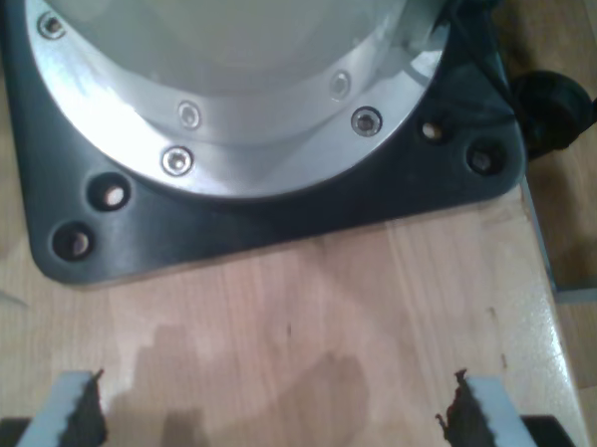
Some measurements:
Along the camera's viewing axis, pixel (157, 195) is 17.5 cm out.
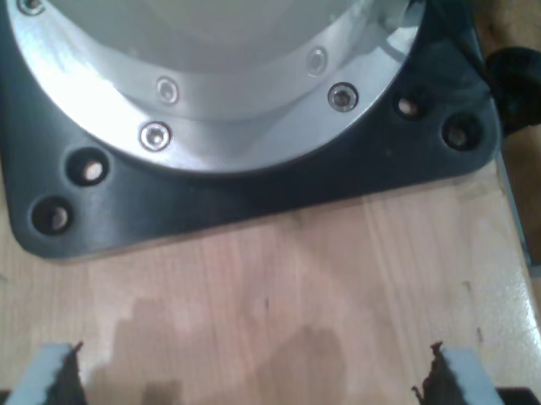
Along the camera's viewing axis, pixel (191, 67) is 13.1 cm out.
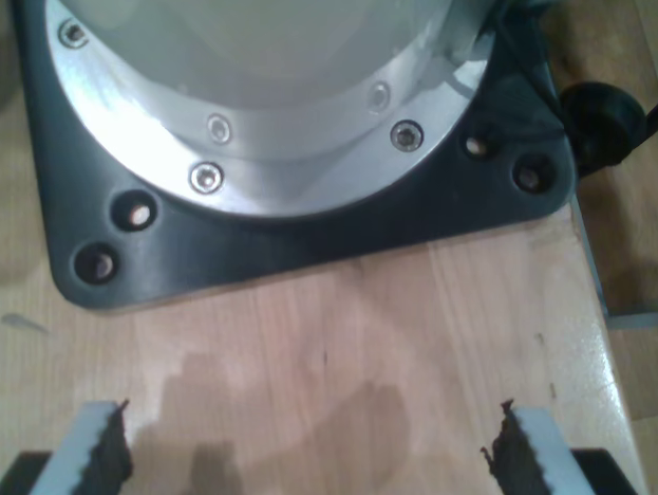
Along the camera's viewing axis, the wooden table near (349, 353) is 17.5 cm out.
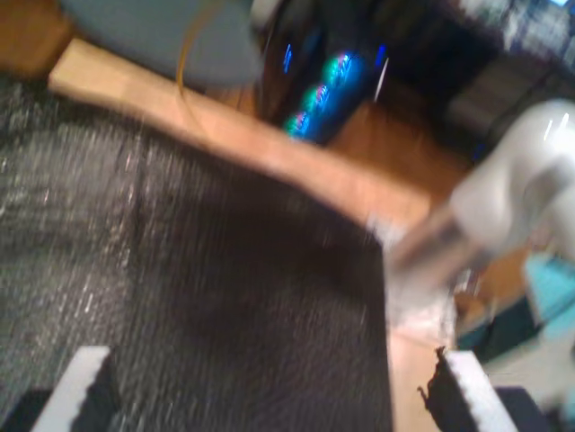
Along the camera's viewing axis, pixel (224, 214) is 53.3 cm out.
